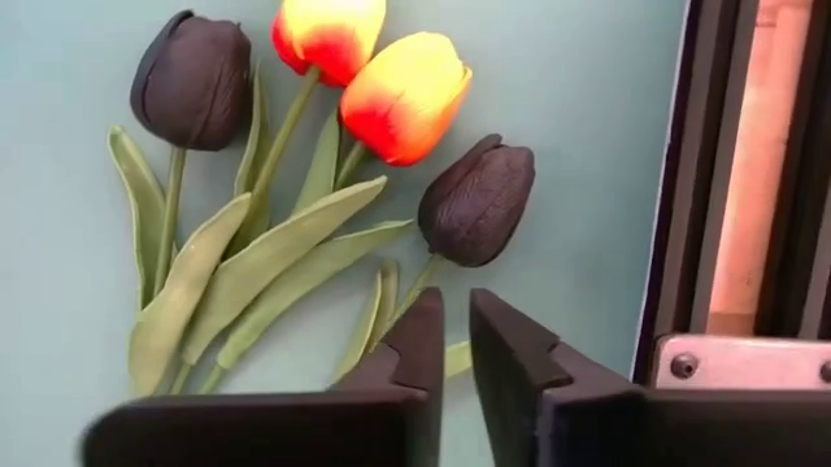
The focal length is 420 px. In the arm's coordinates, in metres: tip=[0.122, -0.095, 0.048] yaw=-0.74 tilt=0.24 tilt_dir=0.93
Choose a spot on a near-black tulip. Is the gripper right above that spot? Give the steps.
Near-black tulip: at (474, 201)
Spot straight below the gripper: (455, 269)
Gap right in the image: about 0.006 m
Gap up in the image: about 0.024 m
Image right, in the arm's axes = (cos(yaw), sin(yaw)) = (cos(-0.74), sin(-0.74)) = (0.738, -0.674)
Image up, in the arm's axes = (-sin(yaw), cos(yaw)) = (0.674, 0.738)
Move = gap right * image right + gap up * image up = 0.006 * (0.738, -0.674) + 0.024 * (0.674, 0.738) = (0.021, 0.014) m
New position = tip + move = (0.122, -0.095) + (0.021, 0.014) = (0.143, -0.081) m
Distance to move = sqrt(0.021^2 + 0.014^2) = 0.025 m
Lined up (within 0.02 m)? 0.025 >= 0.02, so no
